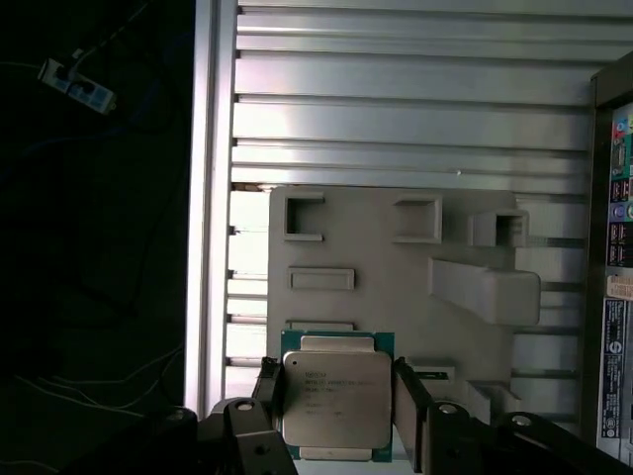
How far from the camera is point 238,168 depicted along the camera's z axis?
0.35m

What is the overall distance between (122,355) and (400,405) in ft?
4.18

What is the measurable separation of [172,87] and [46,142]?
419 mm

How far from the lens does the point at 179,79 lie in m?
1.19

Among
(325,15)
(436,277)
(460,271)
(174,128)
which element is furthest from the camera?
(174,128)

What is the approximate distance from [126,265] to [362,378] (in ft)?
3.95

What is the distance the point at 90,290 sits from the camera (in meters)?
1.20

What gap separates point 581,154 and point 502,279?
22.0 centimetres

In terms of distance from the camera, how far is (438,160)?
349 mm

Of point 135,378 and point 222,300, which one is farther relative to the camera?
point 135,378

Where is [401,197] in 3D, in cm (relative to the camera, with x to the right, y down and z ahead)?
(6.9, -3.8, 31.1)

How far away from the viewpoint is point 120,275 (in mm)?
1196

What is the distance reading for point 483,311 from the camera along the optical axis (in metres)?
0.21

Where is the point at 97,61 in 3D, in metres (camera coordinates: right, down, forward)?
(-0.664, -0.560, 1.186)

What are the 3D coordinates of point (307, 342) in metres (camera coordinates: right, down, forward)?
(-0.003, 0.038, 0.153)

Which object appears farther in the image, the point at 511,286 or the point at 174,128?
the point at 174,128

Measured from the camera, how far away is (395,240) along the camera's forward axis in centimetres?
32.1

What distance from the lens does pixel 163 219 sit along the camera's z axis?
1193 millimetres

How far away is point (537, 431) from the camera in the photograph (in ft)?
0.32

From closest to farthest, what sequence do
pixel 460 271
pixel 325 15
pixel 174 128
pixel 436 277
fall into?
1. pixel 460 271
2. pixel 436 277
3. pixel 325 15
4. pixel 174 128

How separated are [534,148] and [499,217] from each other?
85 millimetres

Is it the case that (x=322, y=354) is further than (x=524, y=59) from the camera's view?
No

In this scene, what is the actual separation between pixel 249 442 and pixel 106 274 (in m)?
1.27
